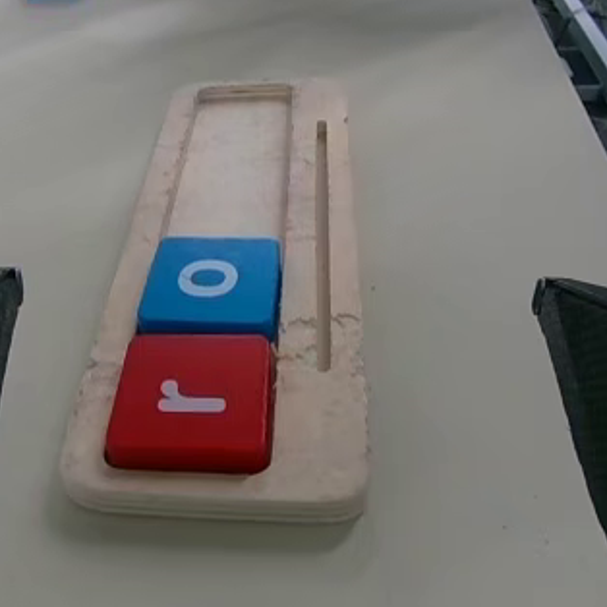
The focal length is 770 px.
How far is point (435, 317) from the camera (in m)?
0.201
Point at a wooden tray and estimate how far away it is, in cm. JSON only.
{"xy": [252, 155], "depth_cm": 24.9}
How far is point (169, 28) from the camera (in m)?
0.355
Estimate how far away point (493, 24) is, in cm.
33.1
